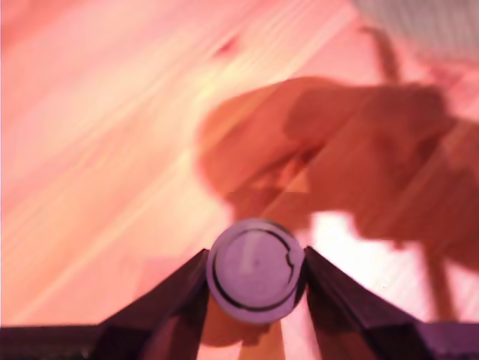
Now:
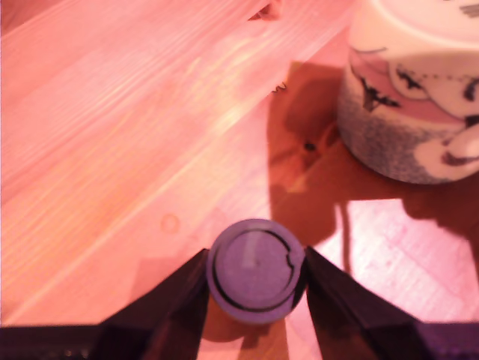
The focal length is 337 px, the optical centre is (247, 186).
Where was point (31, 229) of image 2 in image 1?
out of view
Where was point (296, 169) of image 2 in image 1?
[264, 199]
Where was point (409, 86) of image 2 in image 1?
moved
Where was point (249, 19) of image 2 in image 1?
[217, 51]
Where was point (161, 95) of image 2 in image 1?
[128, 129]
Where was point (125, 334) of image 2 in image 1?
on the gripper
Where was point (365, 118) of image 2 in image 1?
moved
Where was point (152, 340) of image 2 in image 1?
on the gripper
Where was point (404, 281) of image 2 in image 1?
hidden
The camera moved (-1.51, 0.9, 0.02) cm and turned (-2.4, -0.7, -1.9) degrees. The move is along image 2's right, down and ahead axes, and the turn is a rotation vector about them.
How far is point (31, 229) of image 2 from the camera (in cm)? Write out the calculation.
In image 1: out of view, so can't triangulate
Depth ~ 16.3 cm
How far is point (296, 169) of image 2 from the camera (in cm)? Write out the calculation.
In image 1: (264, 199)
Lens distortion: small
Without the rotation = (264, 199) rotated by (2.4, 0.7, 1.9) degrees = (268, 186)
Shift in x = 268 - 296 = -28 px
Pixels from centre = 268 - 247 = 21 px
Depth = (focal length * move right - pixels from centre * move ahead) / shift = (337 * (-1.51) - 21 * 0.02) / (-28) = (-508.87 - 0.42) / (-28) = -509.29 / (-28) = 18.2 cm
